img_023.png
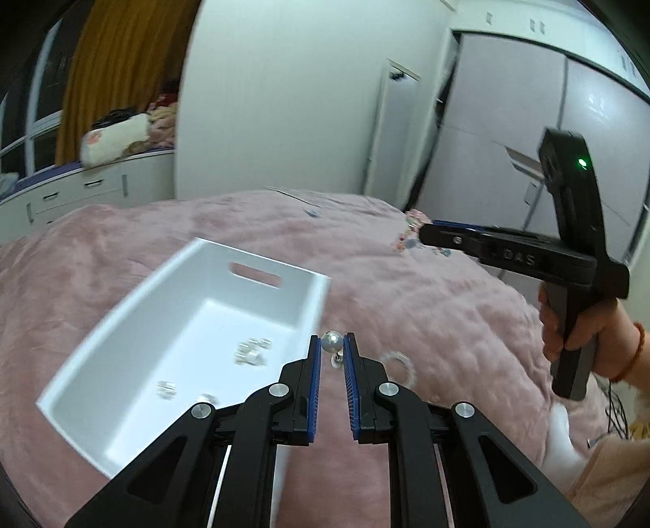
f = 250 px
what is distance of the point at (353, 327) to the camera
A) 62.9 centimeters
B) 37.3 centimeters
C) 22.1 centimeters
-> B
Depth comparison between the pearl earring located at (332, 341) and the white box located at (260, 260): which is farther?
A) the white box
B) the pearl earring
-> A
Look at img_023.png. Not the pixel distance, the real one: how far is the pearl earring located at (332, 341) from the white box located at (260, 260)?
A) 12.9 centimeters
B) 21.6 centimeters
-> B
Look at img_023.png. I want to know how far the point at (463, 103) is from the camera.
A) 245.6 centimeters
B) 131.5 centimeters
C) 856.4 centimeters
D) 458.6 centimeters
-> B
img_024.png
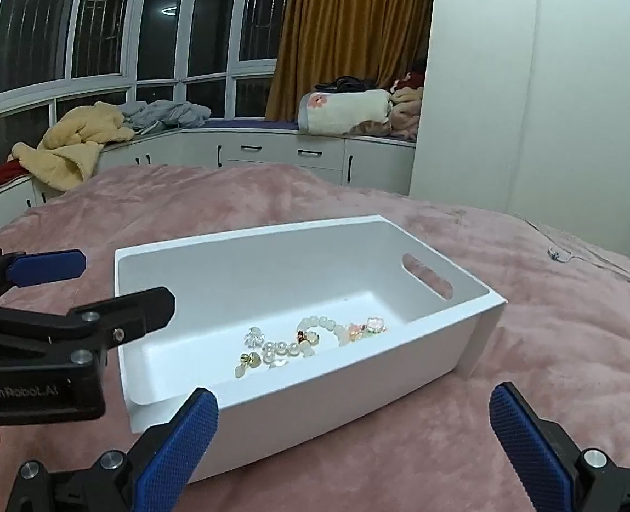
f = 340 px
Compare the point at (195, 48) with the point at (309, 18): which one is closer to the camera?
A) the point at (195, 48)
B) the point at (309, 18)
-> B
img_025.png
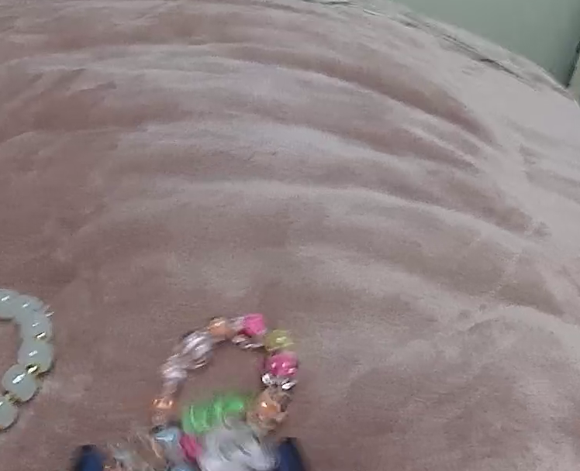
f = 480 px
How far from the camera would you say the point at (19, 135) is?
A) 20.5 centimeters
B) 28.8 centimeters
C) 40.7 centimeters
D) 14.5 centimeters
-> A
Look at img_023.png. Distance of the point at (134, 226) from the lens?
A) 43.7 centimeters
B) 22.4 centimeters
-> A
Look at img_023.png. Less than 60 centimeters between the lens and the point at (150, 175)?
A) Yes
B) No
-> B
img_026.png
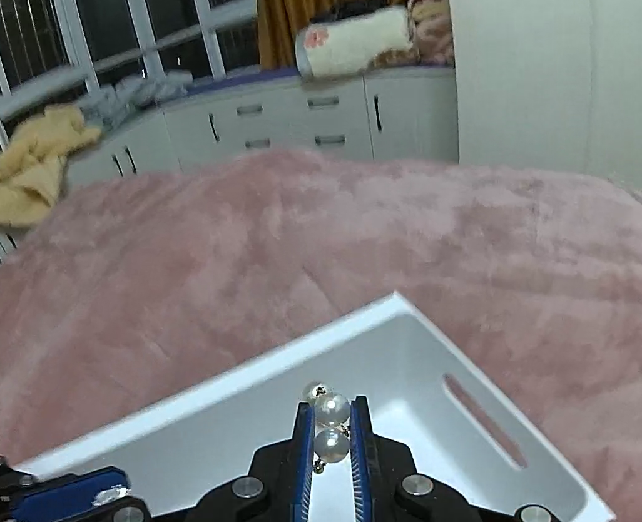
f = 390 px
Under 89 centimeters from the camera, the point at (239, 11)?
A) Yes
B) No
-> B
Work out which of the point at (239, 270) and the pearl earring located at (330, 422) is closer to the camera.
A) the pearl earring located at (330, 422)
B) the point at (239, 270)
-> A
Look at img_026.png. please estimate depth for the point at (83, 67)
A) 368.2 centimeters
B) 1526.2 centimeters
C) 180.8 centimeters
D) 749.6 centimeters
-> C
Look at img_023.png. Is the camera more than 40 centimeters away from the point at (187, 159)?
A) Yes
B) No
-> A
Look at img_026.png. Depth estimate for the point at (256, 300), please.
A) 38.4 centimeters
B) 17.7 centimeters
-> A
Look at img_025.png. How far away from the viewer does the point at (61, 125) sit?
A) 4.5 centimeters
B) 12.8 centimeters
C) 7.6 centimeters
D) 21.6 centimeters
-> D
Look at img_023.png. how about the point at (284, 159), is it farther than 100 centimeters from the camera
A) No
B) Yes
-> B
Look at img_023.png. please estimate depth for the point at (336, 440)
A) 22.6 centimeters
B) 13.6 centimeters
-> A
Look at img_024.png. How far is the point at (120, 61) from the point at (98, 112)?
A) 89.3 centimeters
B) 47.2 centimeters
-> A
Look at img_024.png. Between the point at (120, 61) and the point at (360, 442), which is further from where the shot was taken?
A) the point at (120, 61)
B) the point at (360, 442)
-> A
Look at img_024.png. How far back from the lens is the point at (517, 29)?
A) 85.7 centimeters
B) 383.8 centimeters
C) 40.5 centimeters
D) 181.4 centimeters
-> A
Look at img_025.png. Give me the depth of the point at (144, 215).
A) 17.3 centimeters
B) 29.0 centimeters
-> A
